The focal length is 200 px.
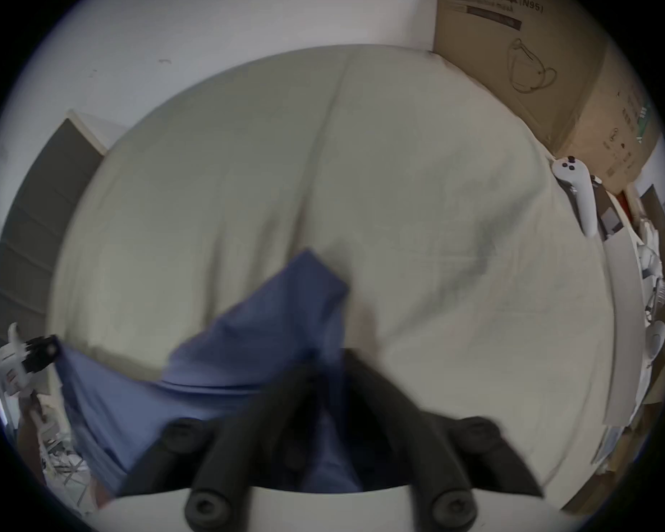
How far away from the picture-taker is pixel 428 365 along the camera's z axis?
0.104 m

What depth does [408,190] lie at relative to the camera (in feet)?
0.479

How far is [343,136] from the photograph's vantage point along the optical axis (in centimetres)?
17.6

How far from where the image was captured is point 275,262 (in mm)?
134

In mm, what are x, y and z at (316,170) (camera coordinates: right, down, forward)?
(-13, -80, 160)

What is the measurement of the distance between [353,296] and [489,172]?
185 mm

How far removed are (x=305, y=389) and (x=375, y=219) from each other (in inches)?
4.46

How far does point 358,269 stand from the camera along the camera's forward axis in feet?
0.419

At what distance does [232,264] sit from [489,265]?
18.7 centimetres

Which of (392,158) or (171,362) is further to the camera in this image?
(392,158)

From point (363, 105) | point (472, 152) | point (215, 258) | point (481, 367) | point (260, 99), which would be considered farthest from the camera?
point (260, 99)

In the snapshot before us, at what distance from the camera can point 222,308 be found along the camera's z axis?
0.414ft

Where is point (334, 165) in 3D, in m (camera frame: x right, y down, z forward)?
(0.002, -0.085, 0.160)

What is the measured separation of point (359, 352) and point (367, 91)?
12.41 inches

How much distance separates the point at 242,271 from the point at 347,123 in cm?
18.2

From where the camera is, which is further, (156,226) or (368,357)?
(156,226)

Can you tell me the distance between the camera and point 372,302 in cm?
12.0

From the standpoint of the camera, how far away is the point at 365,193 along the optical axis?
14.7 centimetres

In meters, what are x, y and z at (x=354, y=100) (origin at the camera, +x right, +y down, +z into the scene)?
(0.029, -0.211, 0.205)

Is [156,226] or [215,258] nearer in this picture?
[215,258]

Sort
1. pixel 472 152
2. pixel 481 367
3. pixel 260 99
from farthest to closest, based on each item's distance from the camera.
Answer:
pixel 260 99 > pixel 472 152 > pixel 481 367

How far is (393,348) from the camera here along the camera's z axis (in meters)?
0.109

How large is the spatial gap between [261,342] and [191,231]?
0.394 ft
